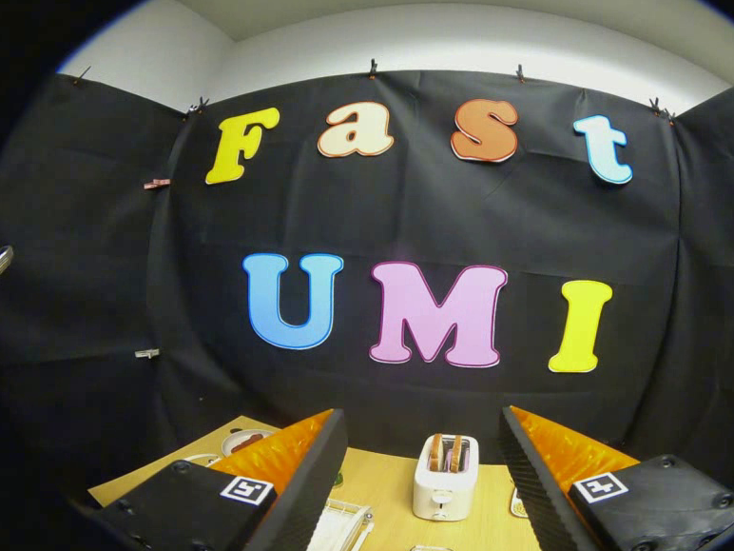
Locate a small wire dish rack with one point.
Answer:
[355,530]

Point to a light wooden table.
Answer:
[487,544]

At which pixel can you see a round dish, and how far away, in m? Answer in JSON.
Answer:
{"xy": [243, 436], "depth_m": 0.764}

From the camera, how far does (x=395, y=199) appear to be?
0.838m

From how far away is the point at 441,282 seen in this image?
79.3cm

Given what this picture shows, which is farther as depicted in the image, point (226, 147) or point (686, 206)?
point (226, 147)

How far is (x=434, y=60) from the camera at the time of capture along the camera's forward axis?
873 mm

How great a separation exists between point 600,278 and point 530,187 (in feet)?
1.166

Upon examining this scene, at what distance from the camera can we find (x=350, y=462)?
0.715 meters

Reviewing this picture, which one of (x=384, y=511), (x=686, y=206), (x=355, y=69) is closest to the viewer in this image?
(x=384, y=511)

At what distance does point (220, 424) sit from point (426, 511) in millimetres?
904

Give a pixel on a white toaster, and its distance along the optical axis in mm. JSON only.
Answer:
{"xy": [447, 479], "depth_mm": 448}

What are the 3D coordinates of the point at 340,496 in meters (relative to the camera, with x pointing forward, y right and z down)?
(0.555, -0.096, 0.585)

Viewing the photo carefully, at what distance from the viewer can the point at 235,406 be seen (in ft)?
3.221

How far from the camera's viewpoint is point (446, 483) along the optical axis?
0.434 m

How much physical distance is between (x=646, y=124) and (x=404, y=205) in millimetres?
967

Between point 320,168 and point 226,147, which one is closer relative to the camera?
point 320,168

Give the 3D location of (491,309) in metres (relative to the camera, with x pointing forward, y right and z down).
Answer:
(0.754, 0.318, 0.101)

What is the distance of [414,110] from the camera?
0.838 metres

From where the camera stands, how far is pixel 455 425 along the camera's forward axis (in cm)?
76.4

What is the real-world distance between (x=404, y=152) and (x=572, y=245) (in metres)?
0.566
